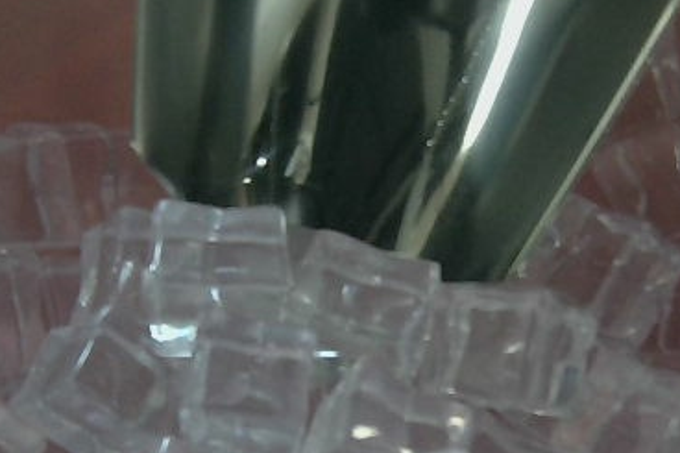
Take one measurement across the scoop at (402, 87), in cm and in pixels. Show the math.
True size ≈ 8.9 cm
Endpoints: (135, 87), (627, 87)
Size in pixels = 627 - 135 = 492 px
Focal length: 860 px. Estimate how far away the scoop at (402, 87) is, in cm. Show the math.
Depth = focal length · true size / size in pixels = 860 · 8.9 / 492 = 15.6 cm
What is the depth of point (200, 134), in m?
0.161
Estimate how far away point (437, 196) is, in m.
0.157
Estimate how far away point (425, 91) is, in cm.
15.2
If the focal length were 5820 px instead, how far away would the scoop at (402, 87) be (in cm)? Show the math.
Depth = focal length · true size / size in pixels = 5820 · 8.9 / 492 = 105.3 cm
